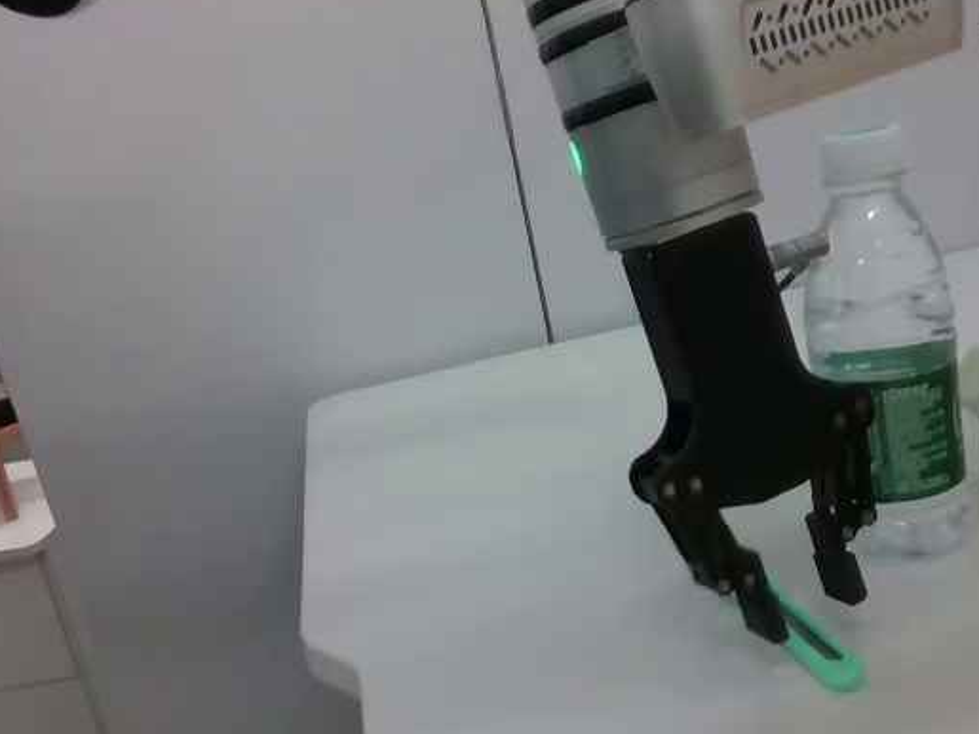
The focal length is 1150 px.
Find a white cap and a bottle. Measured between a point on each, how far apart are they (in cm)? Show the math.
White cap: pixel (860, 154), depth ≈ 44.3 cm
Bottle: pixel (877, 297), depth ≈ 45.2 cm
Offset across the image ≈ 5.5 cm
Depth offset = 45.2 - 44.3 = 0.9 cm
Straight-line distance = √(offset across the image² + depth offset²) = √(5.5² + 0.9²) = 5.6 cm
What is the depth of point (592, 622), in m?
0.478
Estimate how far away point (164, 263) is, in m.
0.848
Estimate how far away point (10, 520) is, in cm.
138.9
